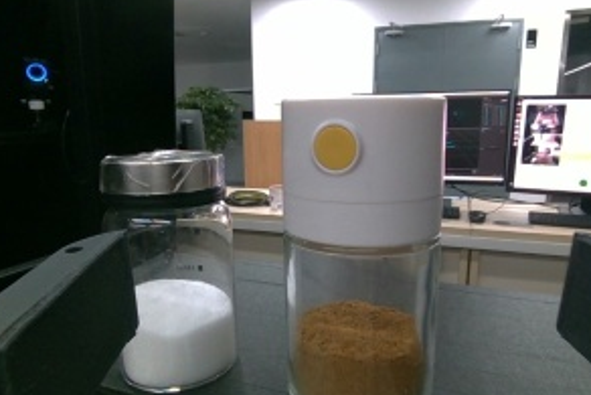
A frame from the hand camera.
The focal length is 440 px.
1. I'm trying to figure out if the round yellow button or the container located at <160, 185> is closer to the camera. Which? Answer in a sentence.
I'd say the round yellow button.
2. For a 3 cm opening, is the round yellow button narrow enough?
yep
